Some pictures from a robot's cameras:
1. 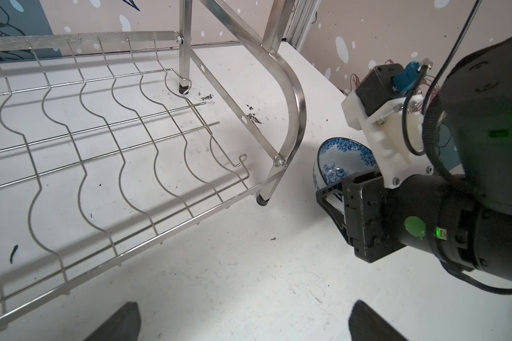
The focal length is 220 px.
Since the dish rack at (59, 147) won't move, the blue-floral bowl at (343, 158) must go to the left in the image to meet it.
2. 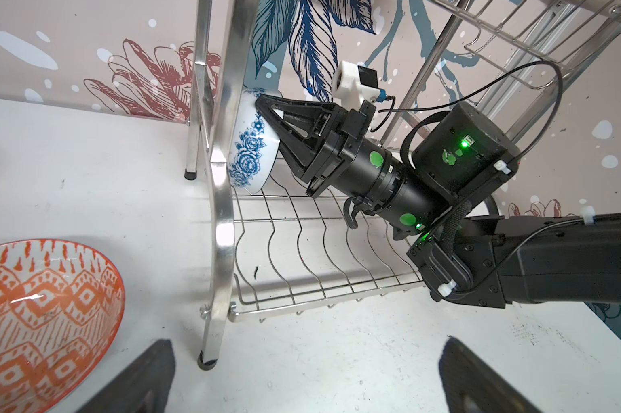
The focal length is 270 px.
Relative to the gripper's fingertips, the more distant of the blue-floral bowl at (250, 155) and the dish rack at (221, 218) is the blue-floral bowl.
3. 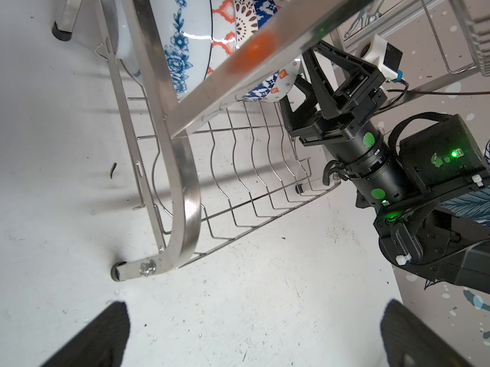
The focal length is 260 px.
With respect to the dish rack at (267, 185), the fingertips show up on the left side of the frame.
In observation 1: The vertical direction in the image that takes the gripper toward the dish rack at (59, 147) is up.
